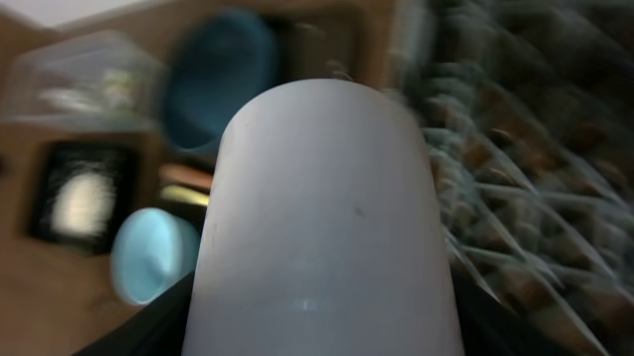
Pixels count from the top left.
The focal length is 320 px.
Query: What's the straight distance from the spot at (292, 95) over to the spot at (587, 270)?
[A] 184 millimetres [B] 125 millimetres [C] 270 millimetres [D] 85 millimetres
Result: C
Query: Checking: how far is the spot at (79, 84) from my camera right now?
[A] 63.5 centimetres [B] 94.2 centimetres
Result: A
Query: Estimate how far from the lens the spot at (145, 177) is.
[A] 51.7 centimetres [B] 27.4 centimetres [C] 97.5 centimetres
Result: A
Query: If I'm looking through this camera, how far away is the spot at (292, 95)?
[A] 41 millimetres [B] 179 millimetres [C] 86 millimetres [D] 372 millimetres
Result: C
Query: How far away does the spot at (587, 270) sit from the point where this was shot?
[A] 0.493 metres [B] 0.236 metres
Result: B
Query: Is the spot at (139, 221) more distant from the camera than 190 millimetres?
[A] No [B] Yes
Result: B
